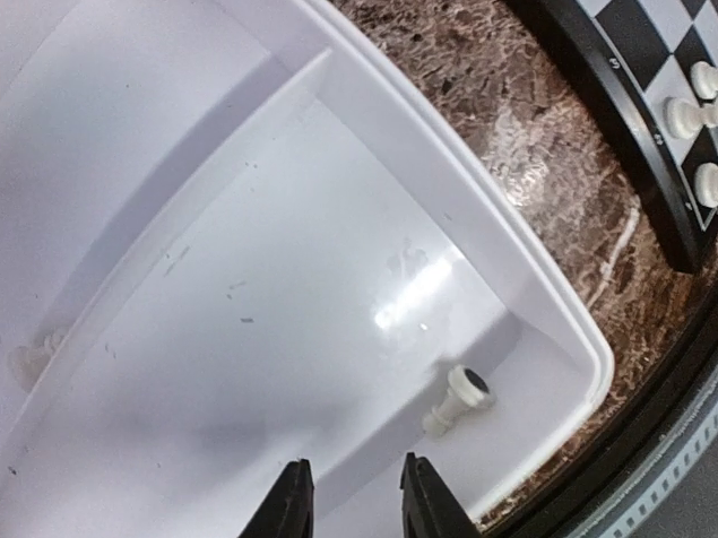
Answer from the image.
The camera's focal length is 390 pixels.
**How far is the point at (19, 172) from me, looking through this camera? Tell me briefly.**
The camera is separated from the point at (19, 172) by 82 millimetres.

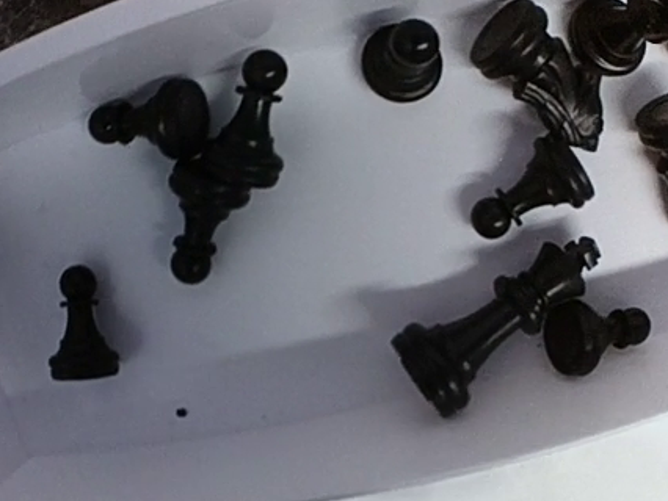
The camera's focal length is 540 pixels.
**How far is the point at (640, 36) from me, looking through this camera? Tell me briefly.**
The camera is separated from the point at (640, 36) by 92 millimetres.

